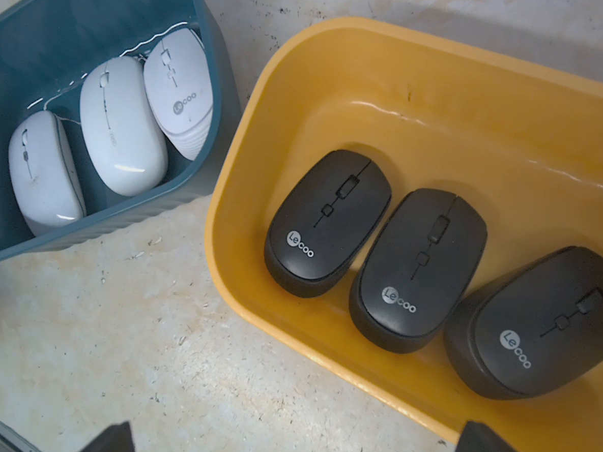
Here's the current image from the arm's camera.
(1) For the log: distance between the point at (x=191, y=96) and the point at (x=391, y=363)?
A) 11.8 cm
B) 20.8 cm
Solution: B) 20.8 cm
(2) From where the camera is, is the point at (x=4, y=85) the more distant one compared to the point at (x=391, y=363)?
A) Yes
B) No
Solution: A) Yes
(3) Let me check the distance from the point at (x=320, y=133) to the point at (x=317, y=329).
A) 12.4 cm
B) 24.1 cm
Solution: A) 12.4 cm
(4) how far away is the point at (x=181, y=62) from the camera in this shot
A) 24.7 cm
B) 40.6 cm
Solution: A) 24.7 cm
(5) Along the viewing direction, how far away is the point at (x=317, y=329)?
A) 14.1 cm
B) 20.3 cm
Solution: B) 20.3 cm
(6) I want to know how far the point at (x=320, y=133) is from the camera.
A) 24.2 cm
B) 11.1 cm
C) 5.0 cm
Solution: A) 24.2 cm
